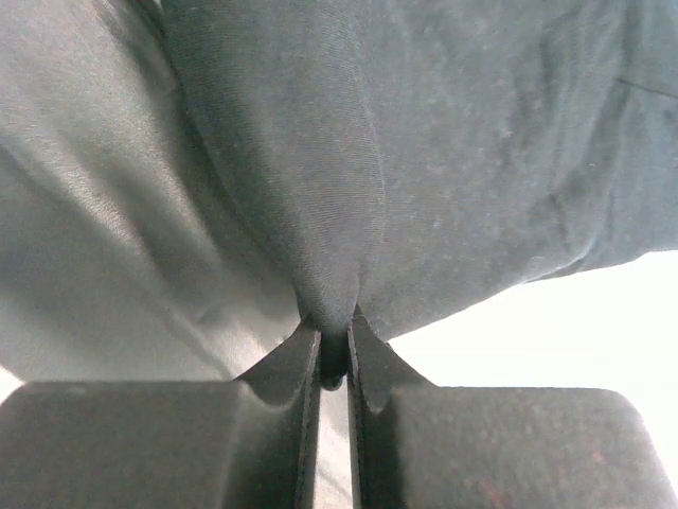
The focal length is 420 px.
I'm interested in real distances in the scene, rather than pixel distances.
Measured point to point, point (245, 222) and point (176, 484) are 139 millimetres apart.
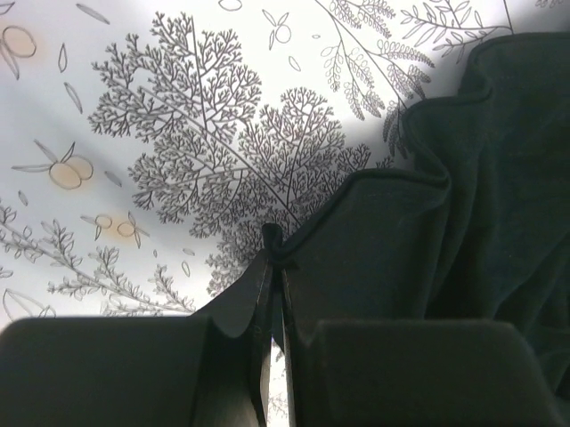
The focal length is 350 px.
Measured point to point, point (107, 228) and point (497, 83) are 174 millimetres apart.
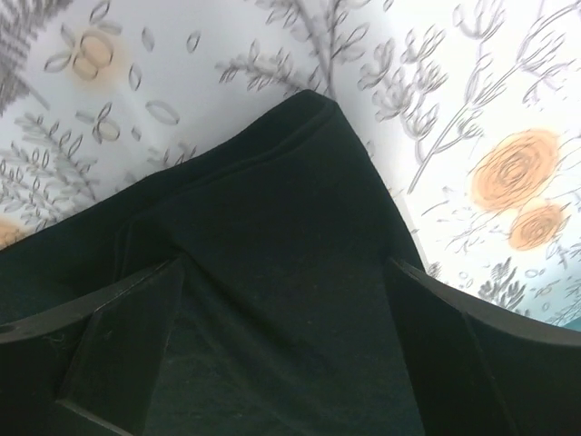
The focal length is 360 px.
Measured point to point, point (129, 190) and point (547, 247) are 201 millimetres apart.
